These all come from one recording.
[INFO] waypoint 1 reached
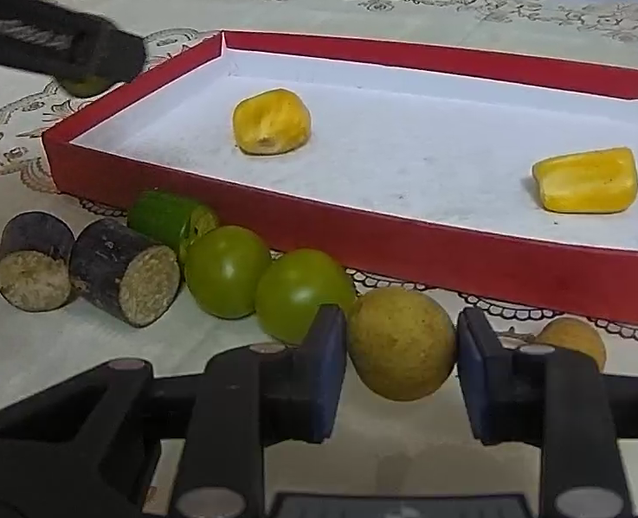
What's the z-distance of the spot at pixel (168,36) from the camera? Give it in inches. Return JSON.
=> {"result_in": 22.5}
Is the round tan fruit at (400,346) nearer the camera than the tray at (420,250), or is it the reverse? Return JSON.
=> {"result": "round tan fruit"}
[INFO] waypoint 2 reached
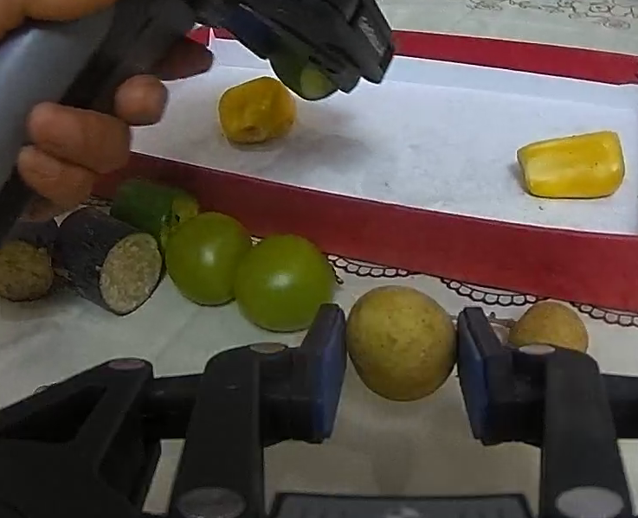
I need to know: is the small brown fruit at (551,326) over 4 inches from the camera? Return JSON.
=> {"result": true}
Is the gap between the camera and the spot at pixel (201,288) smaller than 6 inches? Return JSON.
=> {"result": false}
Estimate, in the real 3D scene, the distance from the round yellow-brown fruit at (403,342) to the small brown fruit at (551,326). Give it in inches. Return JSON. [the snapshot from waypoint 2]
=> {"result_in": 3.3}
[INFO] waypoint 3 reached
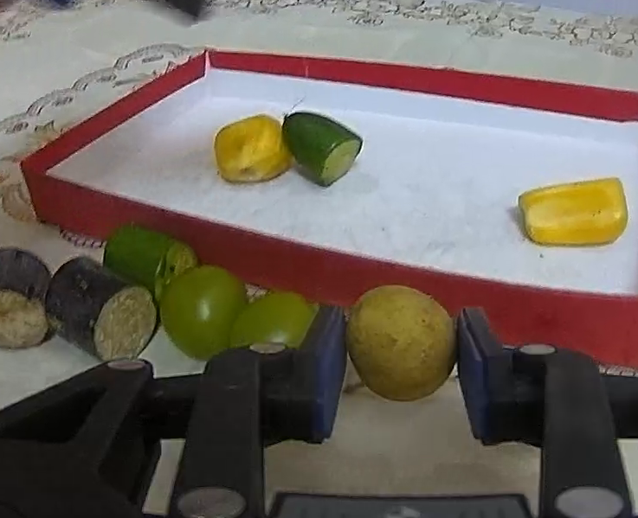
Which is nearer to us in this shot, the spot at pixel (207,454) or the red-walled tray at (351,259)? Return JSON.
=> {"result": "spot at pixel (207,454)"}
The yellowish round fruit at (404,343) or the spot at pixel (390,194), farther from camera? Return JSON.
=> {"result": "spot at pixel (390,194)"}
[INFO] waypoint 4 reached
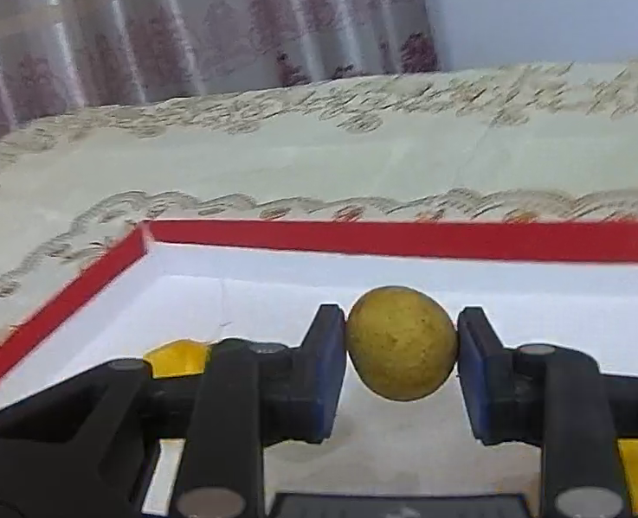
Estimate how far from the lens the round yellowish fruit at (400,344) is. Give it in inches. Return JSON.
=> {"result_in": 5.2}
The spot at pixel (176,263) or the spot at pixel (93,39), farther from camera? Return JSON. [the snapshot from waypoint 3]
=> {"result": "spot at pixel (93,39)"}
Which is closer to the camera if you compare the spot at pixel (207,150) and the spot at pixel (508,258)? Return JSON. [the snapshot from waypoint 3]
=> {"result": "spot at pixel (508,258)"}
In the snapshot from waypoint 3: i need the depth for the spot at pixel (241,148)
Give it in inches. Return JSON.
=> {"result_in": 13.4}
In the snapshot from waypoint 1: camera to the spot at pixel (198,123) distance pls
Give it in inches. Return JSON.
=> {"result_in": 15.7}
